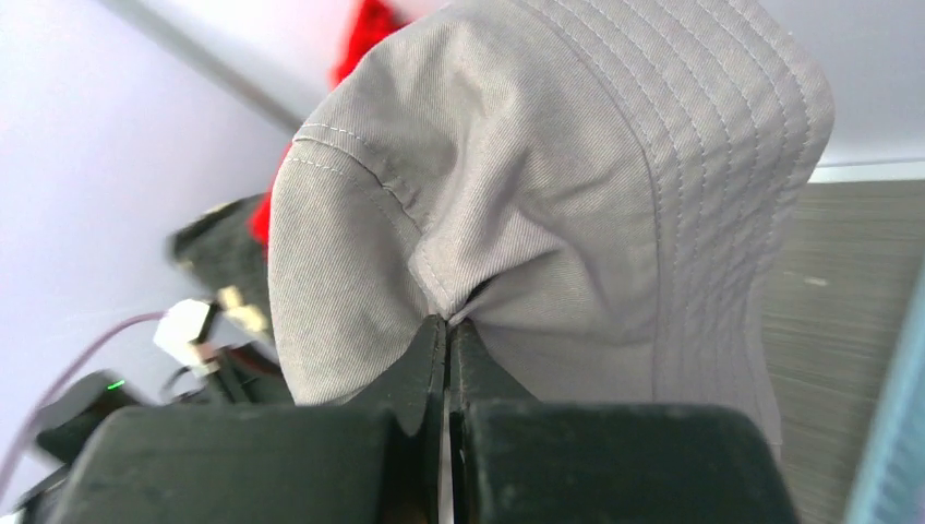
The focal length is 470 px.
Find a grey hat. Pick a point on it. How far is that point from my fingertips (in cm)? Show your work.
Where the fingertips would meet: pixel (447, 324), depth ≈ 14.9 cm
Grey hat: pixel (556, 153), depth ≈ 13.6 cm
Ahead = object depth - fingertip depth = 13.6 - 14.9 = -1.3 cm
Right of the fingertips ≈ 3.2 cm
Down from the fingertips ≈ -5.1 cm
Straight-line distance = sqrt(ahead^2 + right^2 + down^2) = sqrt((-1.3)^2 + 3.2^2 + (-5.1)^2) = 6.2 cm
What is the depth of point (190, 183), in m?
0.788
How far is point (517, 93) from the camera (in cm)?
13.1
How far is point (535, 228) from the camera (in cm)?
13.6
